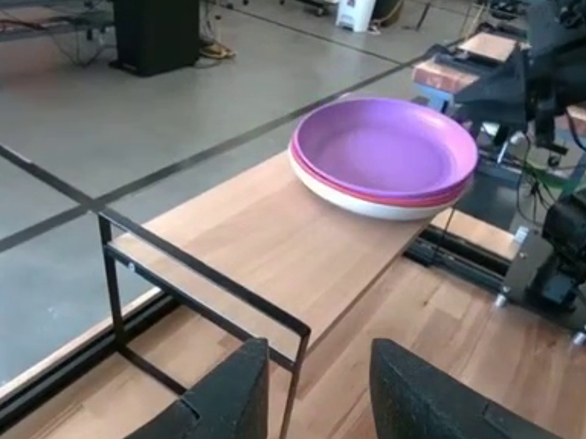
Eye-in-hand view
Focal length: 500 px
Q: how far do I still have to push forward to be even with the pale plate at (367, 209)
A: 40 centimetres
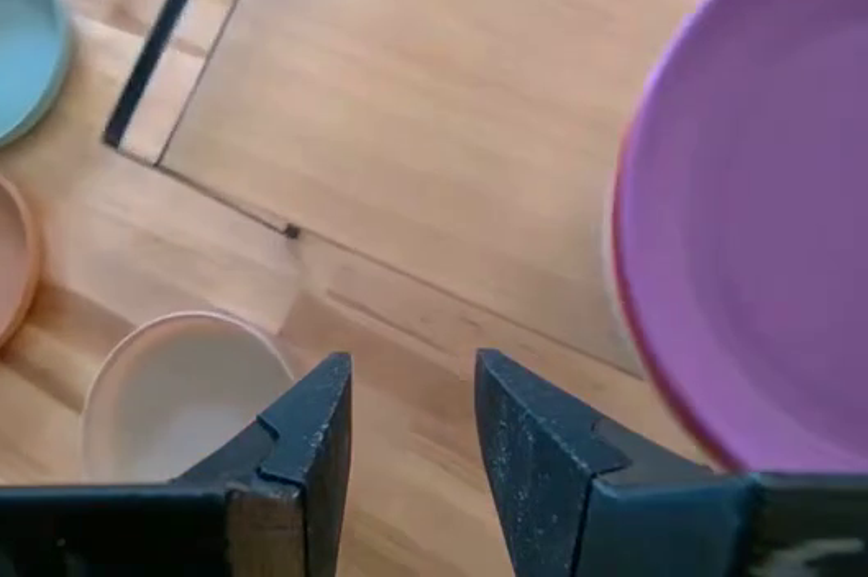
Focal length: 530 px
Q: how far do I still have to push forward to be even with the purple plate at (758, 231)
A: 7 centimetres
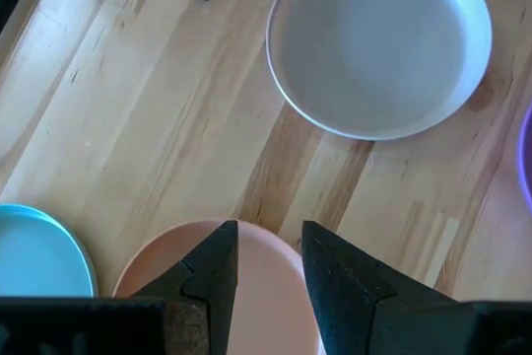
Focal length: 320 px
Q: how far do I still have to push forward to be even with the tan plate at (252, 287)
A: 13 centimetres
